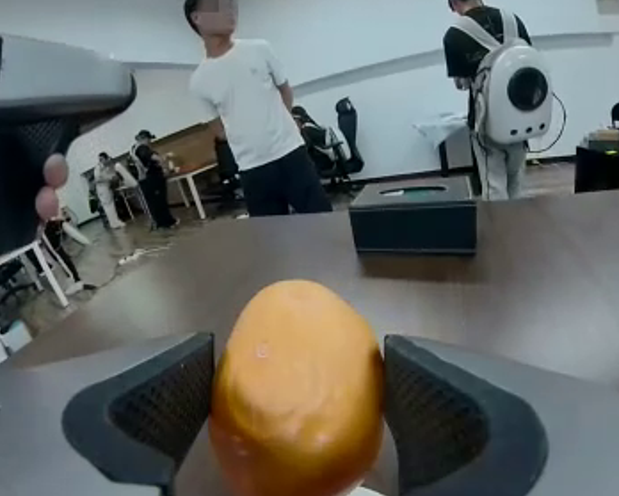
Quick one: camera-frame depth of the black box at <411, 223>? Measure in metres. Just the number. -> 0.438
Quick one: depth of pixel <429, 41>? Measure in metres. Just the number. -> 2.555
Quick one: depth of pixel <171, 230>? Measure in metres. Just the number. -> 4.164
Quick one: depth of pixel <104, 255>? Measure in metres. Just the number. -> 3.886
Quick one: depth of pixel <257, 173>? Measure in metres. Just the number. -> 1.443
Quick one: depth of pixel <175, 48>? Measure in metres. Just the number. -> 2.856
